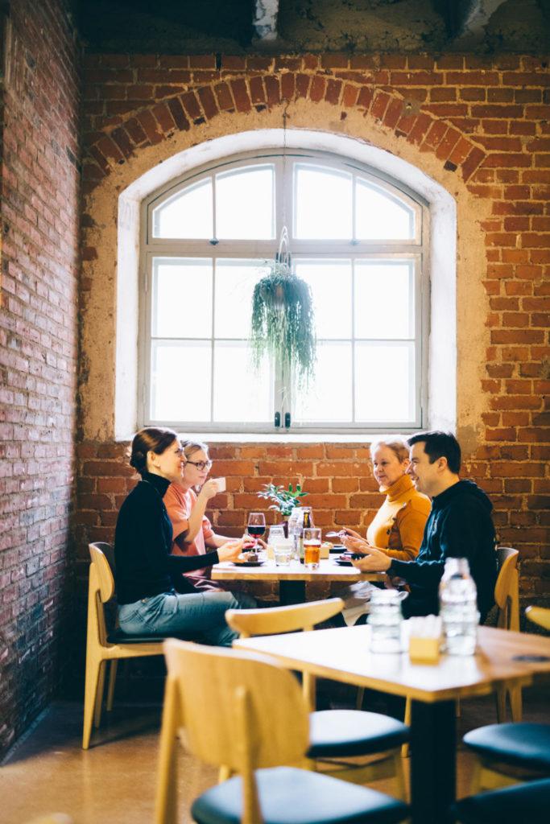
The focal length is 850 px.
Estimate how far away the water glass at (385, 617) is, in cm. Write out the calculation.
Edges: (385, 589), (385, 654)
Real size ≈ 17.7 cm
Size in pixels = 654 - 589 = 65 px
Distance = focal length × real size / size in pixels = 850 × 17.7 / 65 = 231.5 cm
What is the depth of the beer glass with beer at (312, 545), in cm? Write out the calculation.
Edges: (312, 527), (312, 568)
Real size ≈ 18.4 cm
Size in pixels = 568 - 527 = 41 px
Distance = focal length × real size / size in pixels = 850 × 18.4 / 41 = 381.5 cm
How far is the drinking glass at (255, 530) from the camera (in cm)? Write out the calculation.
Edges: (263, 513), (262, 547)
Real size ≈ 16.7 cm
Size in pixels = √((263 - 262)² + (547 - 513)²) = 34 px
Distance = focal length × real size / size in pixels = 850 × 16.7 / 34 = 417.5 cm
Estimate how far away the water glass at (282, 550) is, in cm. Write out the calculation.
Edges: (283, 538), (283, 565)
Real size ≈ 12.3 cm
Size in pixels = 565 - 538 = 27 px
Distance = focal length × real size / size in pixels = 850 × 12.3 / 27 = 387.2 cm
